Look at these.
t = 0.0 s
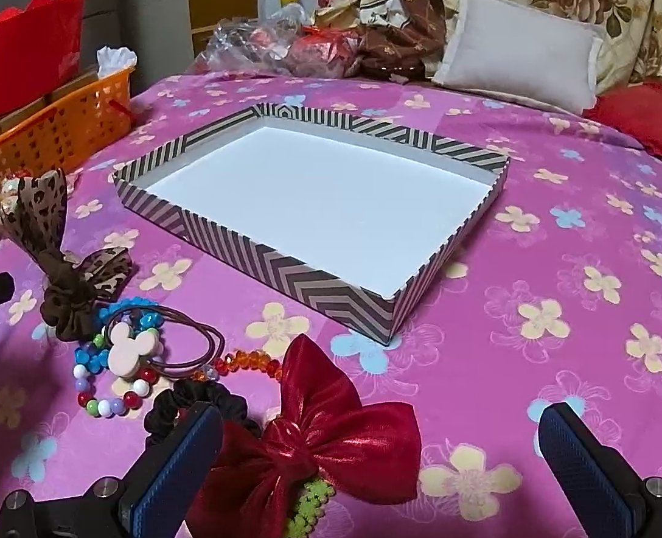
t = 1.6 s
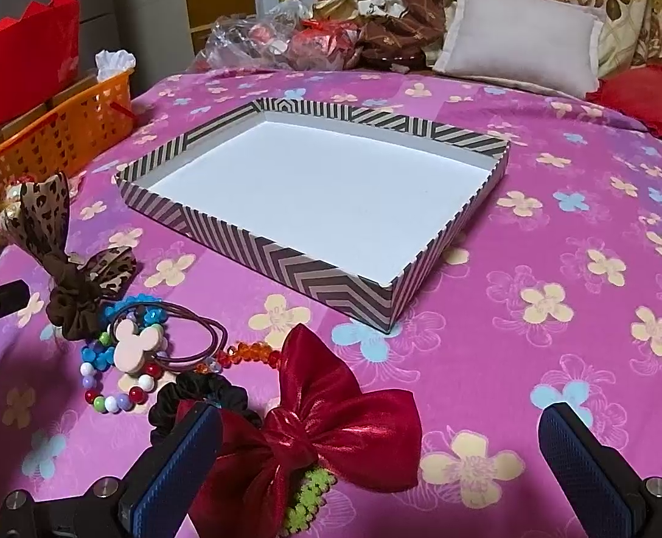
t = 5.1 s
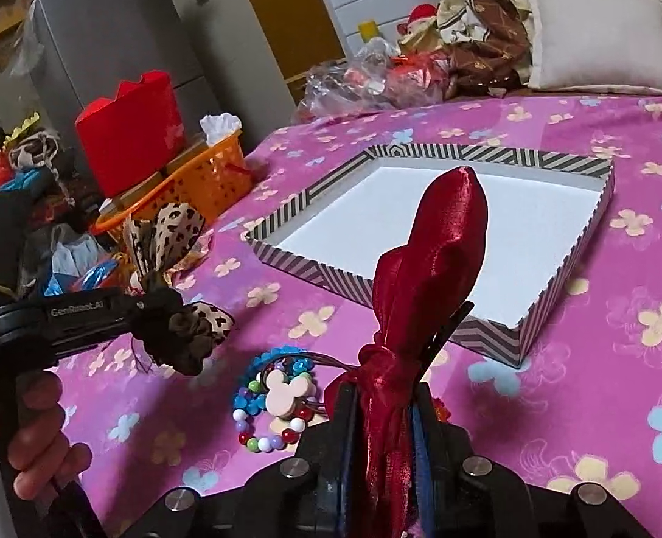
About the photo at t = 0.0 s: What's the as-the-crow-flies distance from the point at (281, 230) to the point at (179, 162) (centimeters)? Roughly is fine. 20 centimeters
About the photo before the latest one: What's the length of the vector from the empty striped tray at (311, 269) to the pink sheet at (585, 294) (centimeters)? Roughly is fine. 18 centimeters
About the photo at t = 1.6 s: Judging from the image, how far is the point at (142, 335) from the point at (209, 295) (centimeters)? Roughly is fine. 6 centimeters
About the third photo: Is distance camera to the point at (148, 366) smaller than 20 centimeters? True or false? false
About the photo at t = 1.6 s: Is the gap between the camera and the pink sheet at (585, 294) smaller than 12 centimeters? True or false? false
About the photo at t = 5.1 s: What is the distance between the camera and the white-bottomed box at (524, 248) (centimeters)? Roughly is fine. 28 centimeters
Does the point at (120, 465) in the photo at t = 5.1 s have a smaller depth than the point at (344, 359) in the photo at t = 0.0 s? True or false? false
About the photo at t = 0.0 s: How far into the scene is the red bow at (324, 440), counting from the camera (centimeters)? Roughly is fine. 14 centimeters
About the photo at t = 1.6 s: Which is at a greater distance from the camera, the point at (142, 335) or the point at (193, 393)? the point at (142, 335)
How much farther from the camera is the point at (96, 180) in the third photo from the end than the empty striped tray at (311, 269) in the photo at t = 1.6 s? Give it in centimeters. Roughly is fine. 22 centimeters
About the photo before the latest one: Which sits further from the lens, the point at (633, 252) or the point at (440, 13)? the point at (440, 13)
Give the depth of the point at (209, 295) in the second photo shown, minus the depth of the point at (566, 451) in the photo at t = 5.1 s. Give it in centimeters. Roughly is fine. 10 centimeters
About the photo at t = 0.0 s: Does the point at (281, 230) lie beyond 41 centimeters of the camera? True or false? false
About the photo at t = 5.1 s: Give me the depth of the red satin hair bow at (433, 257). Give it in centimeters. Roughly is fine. 10 centimeters
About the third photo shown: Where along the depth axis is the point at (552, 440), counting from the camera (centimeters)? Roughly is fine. 15 centimeters
